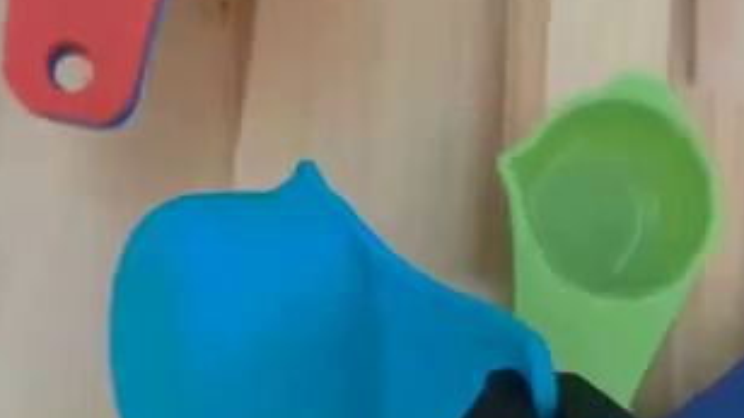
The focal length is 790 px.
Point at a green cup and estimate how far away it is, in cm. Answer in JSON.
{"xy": [605, 177], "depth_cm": 23.4}
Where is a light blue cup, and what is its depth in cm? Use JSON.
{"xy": [305, 358], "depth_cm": 14.8}
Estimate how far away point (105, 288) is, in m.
0.22
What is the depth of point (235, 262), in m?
0.15
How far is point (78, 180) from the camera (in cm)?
22.2
